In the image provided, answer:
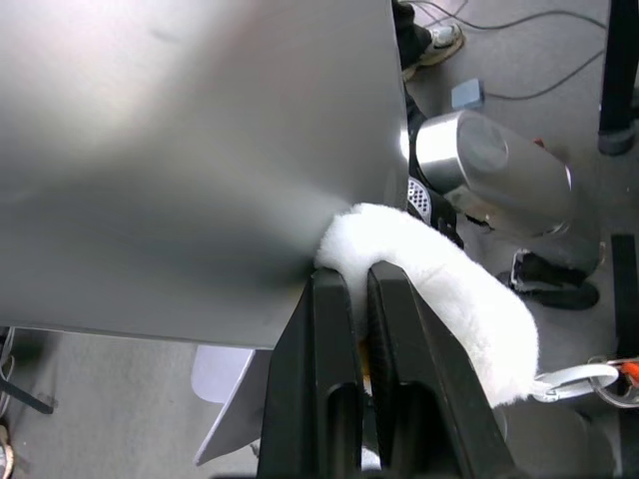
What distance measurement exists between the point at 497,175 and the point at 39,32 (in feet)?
1.136

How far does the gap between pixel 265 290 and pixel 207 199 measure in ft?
0.086

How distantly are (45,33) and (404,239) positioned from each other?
0.285ft

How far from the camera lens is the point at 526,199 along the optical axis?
1.214 feet

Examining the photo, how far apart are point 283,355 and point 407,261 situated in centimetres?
4.1

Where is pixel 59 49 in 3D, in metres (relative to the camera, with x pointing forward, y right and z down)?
(0.075, -0.049, -0.037)

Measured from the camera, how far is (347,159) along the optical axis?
0.102 m

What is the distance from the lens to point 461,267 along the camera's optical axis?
99 millimetres

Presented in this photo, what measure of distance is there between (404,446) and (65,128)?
8.6cm

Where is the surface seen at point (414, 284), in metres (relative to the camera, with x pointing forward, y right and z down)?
(0.094, 0.024, 0.011)

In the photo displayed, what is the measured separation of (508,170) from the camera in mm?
352

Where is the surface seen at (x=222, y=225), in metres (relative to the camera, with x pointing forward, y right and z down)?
(0.077, -0.018, -0.003)

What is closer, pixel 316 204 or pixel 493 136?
pixel 316 204

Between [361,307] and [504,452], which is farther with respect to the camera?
[361,307]

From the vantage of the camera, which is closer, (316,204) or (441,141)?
(316,204)

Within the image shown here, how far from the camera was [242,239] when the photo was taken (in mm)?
81

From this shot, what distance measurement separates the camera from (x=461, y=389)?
64mm

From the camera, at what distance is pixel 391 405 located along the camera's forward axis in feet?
0.212

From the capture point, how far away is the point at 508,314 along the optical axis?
9.7 centimetres

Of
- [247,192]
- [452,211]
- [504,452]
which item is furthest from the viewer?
[452,211]

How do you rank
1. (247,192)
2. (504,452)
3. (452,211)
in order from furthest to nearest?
(452,211)
(247,192)
(504,452)

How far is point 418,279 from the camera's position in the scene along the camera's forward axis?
3.70 inches
